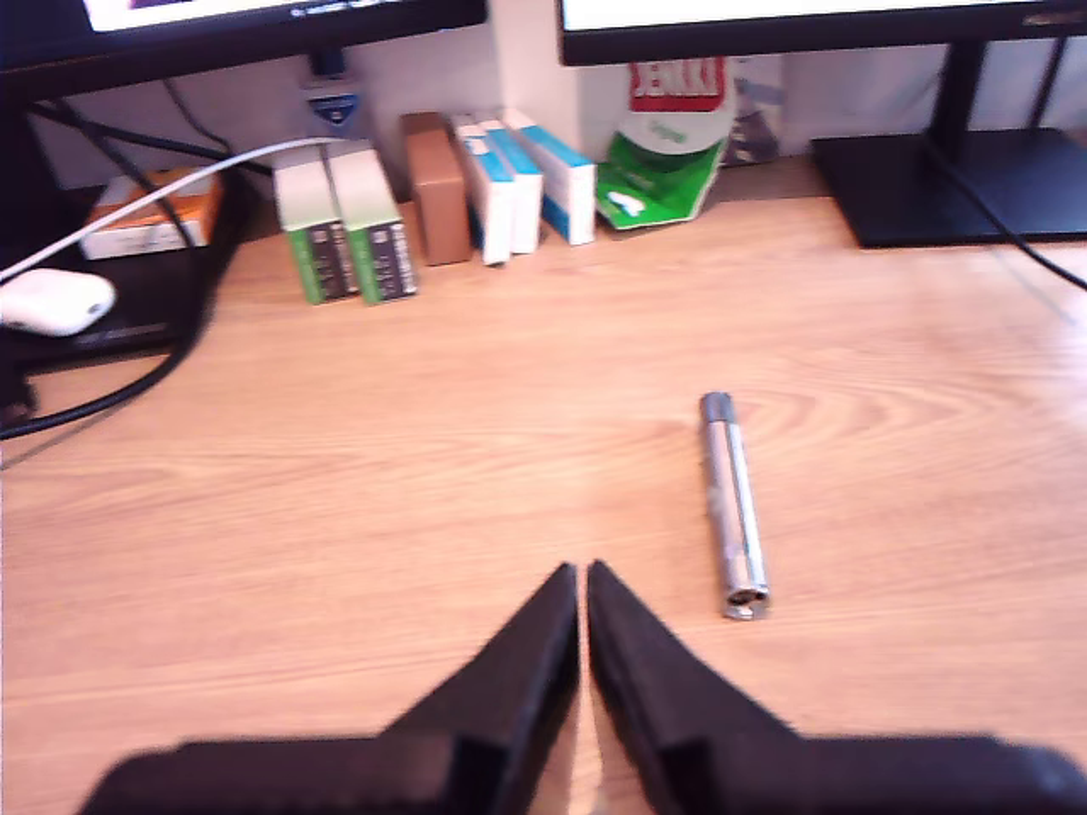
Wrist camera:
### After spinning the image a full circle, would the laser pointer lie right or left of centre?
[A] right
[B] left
[A] right

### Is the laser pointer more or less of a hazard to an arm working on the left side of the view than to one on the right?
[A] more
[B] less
[B] less

